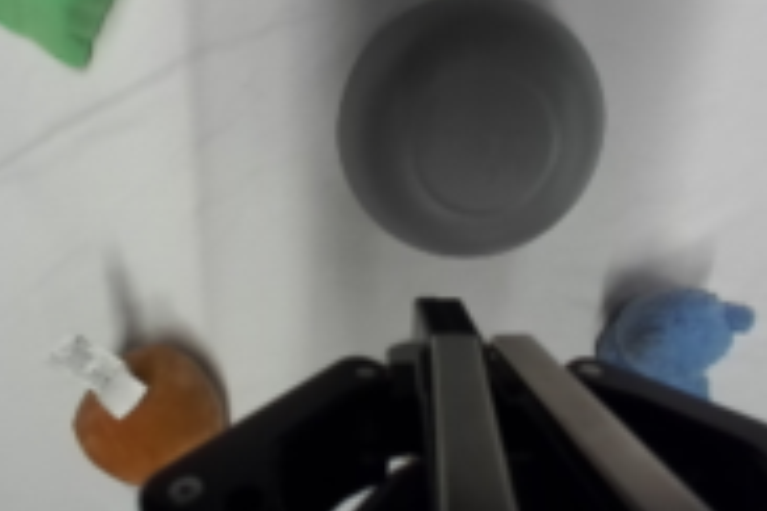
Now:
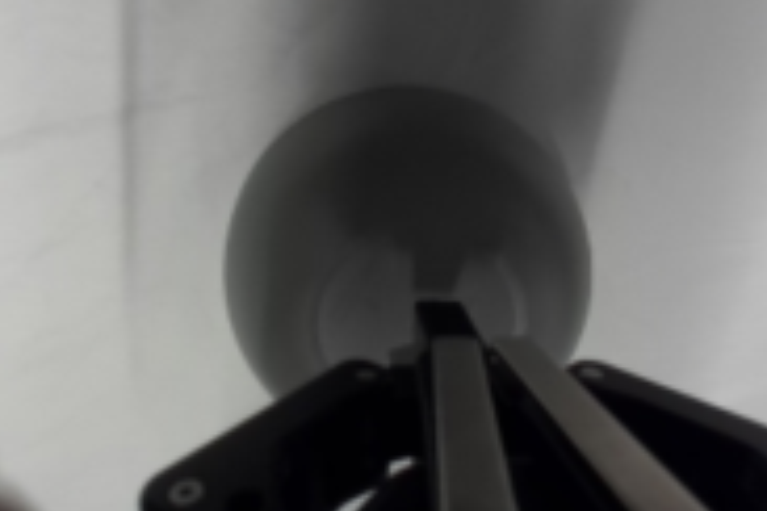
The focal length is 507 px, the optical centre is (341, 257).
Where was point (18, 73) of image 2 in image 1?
[191, 9]
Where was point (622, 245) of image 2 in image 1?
[622, 102]
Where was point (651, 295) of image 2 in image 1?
[647, 139]
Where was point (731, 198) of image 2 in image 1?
[701, 60]
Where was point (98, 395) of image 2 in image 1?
[245, 247]
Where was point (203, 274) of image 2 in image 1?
[319, 148]
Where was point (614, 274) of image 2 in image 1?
[617, 125]
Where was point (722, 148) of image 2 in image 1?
[692, 22]
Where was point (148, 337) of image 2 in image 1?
[281, 199]
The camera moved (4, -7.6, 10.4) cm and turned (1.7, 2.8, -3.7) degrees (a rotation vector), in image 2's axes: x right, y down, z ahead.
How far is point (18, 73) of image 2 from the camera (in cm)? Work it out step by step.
Same point in image 1: (191, 9)
Lens distortion: small
With the camera's turn undone = (191, 9) rotated by (-1.7, -2.8, 3.7) degrees = (182, 14)
Parallax in x = 182 − 18 = 164 px
Pixels from centre = 182 − 341 = -159 px
Depth = (focal length × move right − pixels from centre × move ahead) / parallax = (507 × 4 − (-159) × 10.4) / 164 = (2028 − (-1653.6)) / 164 = 3681.6 / 164 = 22.4 cm
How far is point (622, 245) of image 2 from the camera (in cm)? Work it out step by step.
Same point in image 1: (622, 102)
Lens distortion: small
With the camera's turn undone = (622, 102) rotated by (-1.7, -2.8, 3.7) degrees = (597, 139)
Parallax in y = 139 − 245 = -106 px
Pixels from centre = 139 − 257 = -118 px
Depth = (focal length × move down − pixels from centre × move ahead) / parallax = (507 × (-7.6) − (-118) × 10.4) / (-106) = (-3853.2 − (-1227.2)) / (-106) = -2626 / (-106) = 24.8 cm
